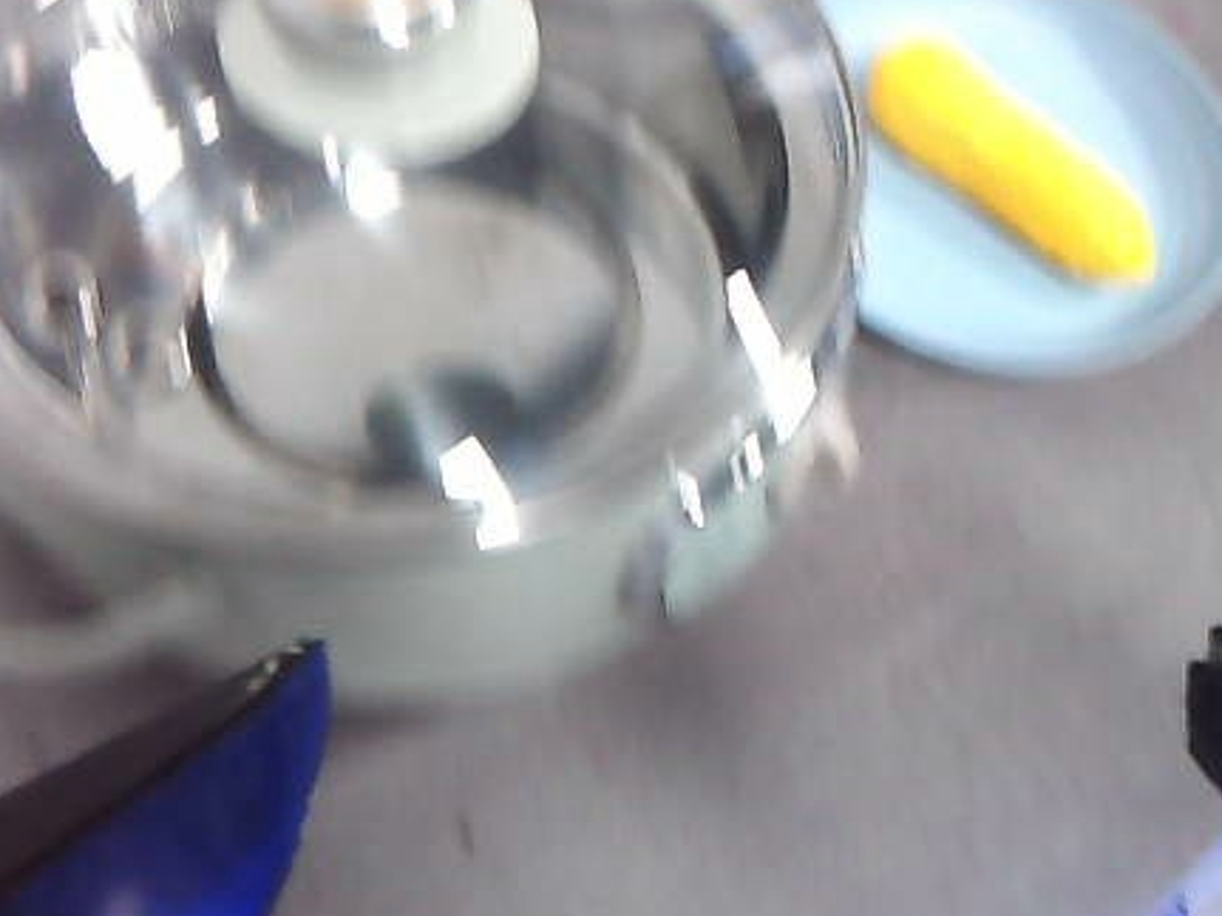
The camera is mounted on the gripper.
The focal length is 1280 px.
Input: With x growing to the right, is centre_x minus the lidded steamer's x less than zero?
Output: No
Input: Would a coin placed midway between the corn and the lidded steamer be on the left of the lidded steamer in the photo?
Output: No
